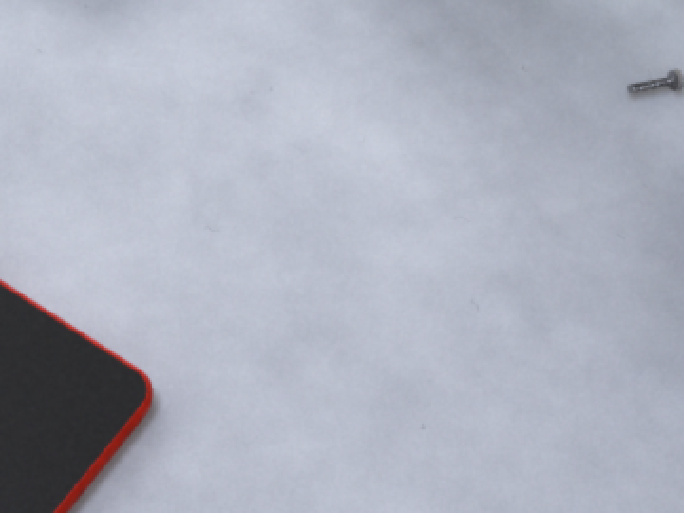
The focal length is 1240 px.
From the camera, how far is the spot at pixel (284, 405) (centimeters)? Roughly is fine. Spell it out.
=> forty-four centimetres
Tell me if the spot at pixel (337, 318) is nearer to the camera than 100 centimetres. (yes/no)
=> yes
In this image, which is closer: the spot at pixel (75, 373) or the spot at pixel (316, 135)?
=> the spot at pixel (75, 373)
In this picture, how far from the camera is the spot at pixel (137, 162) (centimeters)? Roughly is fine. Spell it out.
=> forty-eight centimetres
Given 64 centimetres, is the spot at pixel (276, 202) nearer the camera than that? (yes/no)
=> yes
